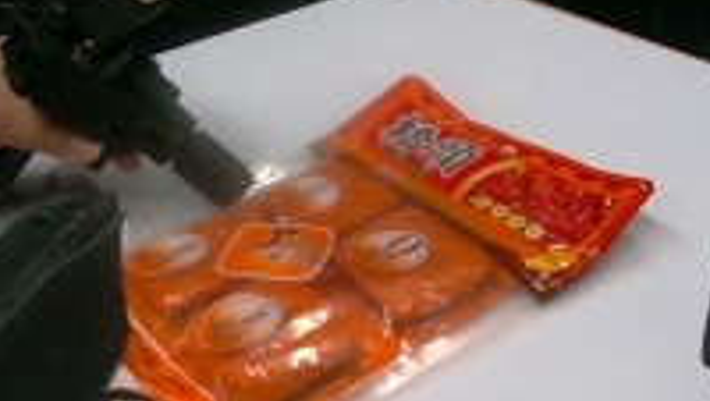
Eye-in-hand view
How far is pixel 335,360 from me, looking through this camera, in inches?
13.2 in.
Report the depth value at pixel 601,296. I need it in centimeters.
35.6 cm.
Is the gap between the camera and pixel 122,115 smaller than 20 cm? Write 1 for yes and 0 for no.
0
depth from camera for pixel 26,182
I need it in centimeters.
48.1 cm.
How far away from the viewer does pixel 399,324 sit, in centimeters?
34.9 cm.
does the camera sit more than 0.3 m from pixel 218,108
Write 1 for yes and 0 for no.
1
